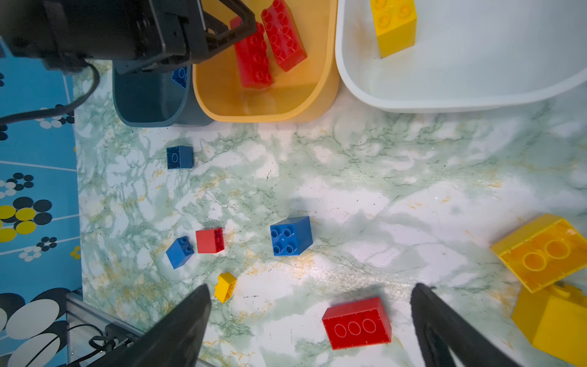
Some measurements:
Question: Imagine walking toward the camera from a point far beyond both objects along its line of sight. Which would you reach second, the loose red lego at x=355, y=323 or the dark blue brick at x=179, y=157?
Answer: the loose red lego

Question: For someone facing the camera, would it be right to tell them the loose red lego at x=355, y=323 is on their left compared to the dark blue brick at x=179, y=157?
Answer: yes

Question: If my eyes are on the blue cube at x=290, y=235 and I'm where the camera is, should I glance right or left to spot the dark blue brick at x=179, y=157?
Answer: left

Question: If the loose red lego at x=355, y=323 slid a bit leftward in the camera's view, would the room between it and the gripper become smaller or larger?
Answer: smaller

